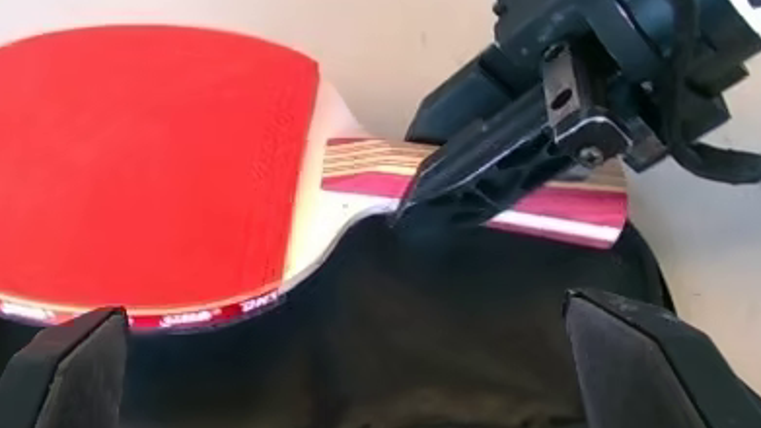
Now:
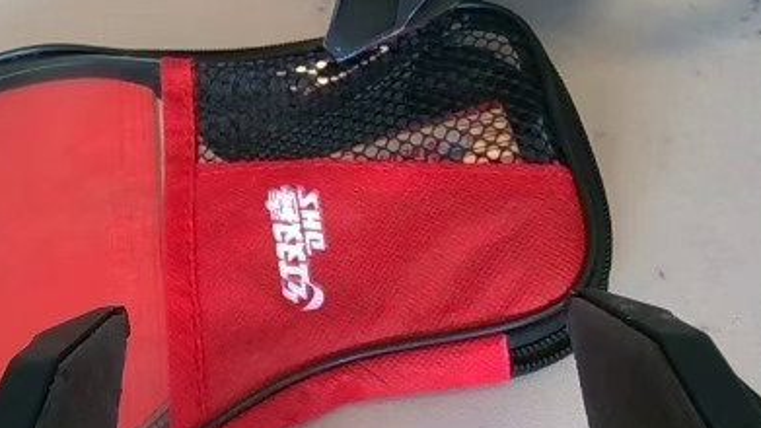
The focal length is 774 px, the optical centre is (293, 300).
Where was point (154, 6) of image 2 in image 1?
hidden
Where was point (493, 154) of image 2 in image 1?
hidden
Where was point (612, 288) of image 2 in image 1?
hidden
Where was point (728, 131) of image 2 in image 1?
out of view
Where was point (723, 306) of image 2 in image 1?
out of view
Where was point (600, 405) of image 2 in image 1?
on the gripper
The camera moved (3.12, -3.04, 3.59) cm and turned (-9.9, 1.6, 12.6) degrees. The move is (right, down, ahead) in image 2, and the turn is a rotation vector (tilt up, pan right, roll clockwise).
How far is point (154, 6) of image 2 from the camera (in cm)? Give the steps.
Same point in image 1: hidden, so can't triangulate
Depth by eye ≈ 28.7 cm
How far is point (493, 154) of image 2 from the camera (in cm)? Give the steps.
Same point in image 1: hidden, so can't triangulate
Depth by eye ≈ 21.8 cm
